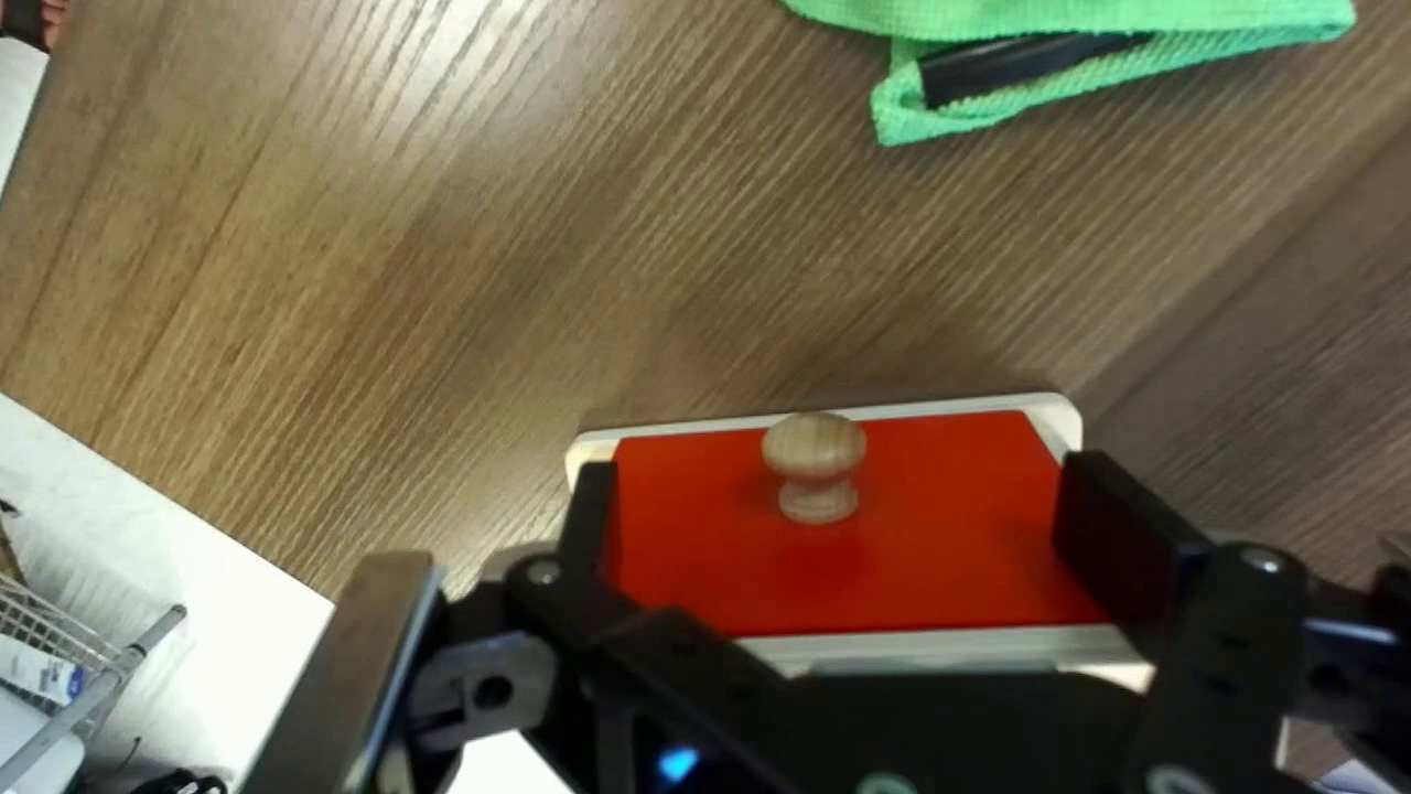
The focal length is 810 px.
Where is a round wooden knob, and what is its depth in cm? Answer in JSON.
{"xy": [816, 442], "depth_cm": 19.0}
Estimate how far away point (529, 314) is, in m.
0.247
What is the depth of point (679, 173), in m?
0.226
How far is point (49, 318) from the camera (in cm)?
26.7
